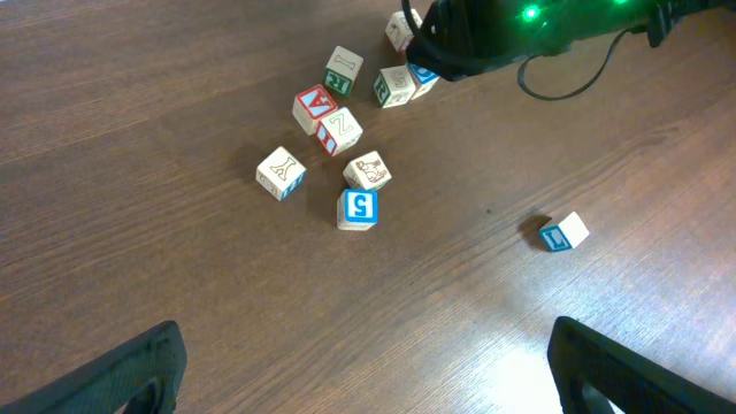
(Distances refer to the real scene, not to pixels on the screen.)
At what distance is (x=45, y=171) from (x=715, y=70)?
0.915 m

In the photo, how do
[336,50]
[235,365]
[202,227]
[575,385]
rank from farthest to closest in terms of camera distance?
[336,50], [202,227], [235,365], [575,385]

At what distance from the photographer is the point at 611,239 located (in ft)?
1.460

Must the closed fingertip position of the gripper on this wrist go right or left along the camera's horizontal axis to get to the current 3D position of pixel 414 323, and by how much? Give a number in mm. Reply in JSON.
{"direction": "right", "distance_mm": 43}

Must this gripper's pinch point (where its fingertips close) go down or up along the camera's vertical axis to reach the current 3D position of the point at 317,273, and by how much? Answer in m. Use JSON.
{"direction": "down", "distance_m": 0.025}

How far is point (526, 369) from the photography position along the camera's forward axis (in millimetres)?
366

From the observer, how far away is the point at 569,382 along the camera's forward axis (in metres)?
0.085

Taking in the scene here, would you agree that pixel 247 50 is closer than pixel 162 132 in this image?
No

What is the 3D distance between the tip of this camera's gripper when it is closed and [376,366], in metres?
0.253

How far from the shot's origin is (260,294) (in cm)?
31.5

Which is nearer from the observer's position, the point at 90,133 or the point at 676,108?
the point at 90,133

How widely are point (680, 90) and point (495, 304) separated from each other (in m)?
0.493

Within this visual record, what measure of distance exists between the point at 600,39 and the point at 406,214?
43.7 cm

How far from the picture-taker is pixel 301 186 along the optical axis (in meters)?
0.352

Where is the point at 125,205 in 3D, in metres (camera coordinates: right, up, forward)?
(-0.200, 0.002, 0.305)

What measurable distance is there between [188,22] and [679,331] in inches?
25.20

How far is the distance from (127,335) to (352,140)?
242 mm

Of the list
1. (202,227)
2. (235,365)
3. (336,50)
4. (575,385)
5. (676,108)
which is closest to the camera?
(575,385)

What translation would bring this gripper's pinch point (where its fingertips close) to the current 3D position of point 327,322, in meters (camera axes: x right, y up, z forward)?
(-0.035, -0.066, 0.229)

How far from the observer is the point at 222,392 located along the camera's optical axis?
28.7cm

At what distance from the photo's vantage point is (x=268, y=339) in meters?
0.307

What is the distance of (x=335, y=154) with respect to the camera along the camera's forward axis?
1.213 feet

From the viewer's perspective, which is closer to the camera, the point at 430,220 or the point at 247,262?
the point at 247,262

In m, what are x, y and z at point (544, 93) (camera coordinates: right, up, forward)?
(0.229, 0.149, 0.483)

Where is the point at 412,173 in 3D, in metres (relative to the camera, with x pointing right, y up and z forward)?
(0.045, 0.036, 0.392)

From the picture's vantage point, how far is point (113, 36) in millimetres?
341

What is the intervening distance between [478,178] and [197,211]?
0.287m
